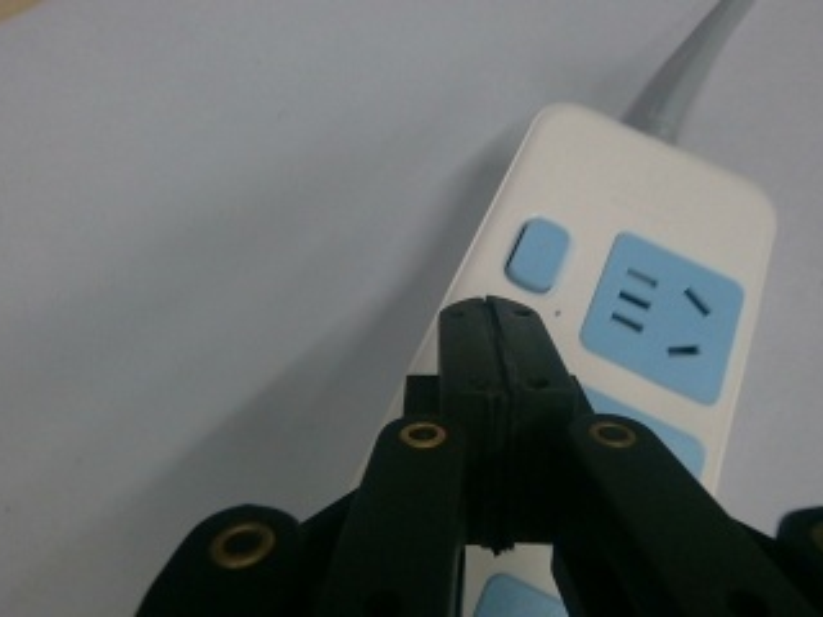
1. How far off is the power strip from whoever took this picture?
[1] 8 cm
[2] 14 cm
[2] 14 cm
